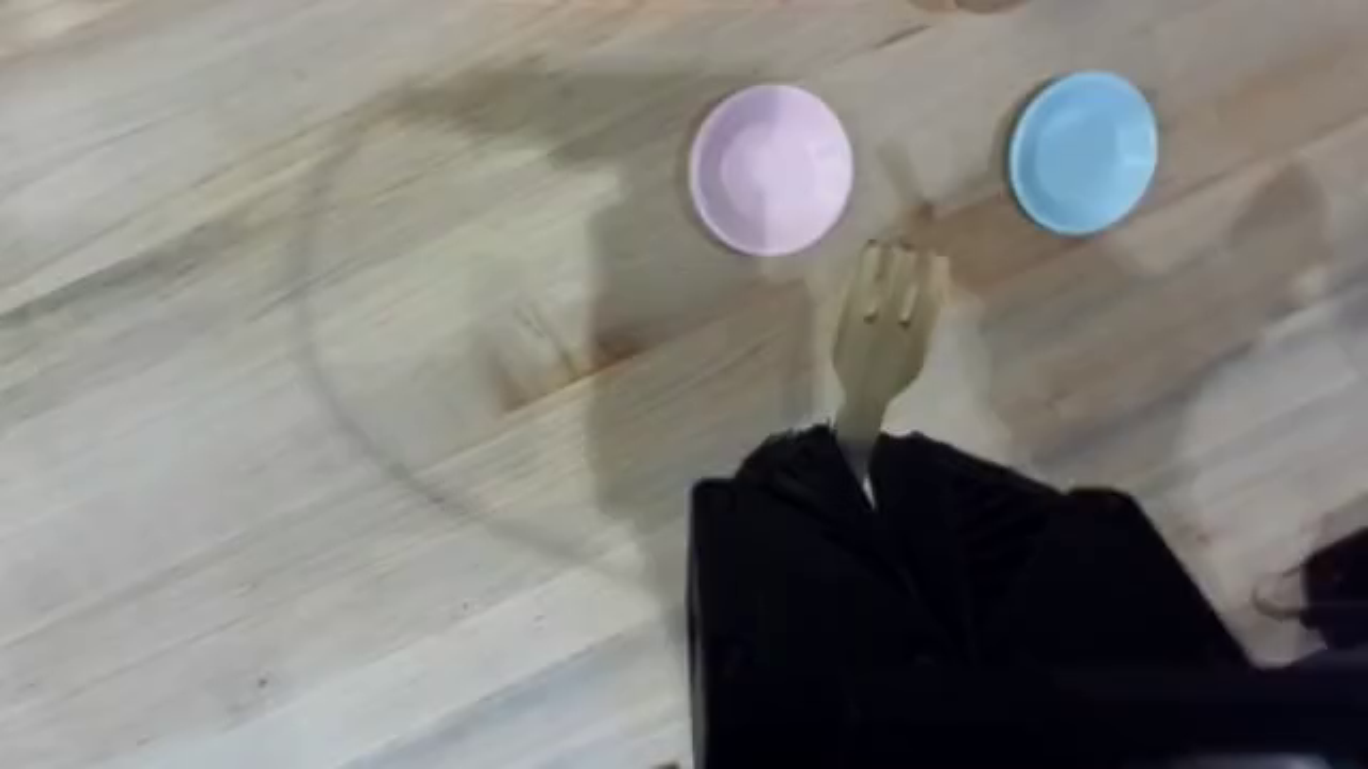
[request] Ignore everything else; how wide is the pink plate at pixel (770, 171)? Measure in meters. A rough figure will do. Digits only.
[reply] 0.08
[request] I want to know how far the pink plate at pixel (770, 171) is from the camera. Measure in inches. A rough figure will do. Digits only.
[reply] 15
